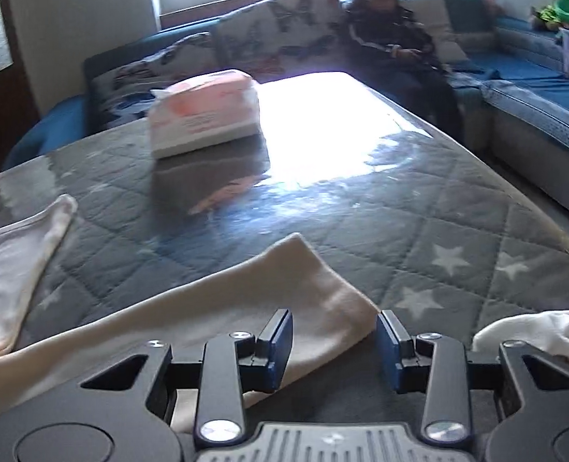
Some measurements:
The distance from the camera to pixel 473,86 is 4.5 feet.
In the real scene, pixel 373,287 and pixel 473,86 are separated by 5.0 feet, point to point.
From where the picture was taken, pixel 497,45 is about 6.0 feet away.
The estimated depth of pixel 335,222 from the camera is 0.8 feet.
Depth-wise, of pixel 373,287 and pixel 351,11, the nearer is pixel 373,287.
The depth of pixel 549,26 is 4.8 feet.
Measured from the camera, pixel 295,361 is 0.6 feet away.
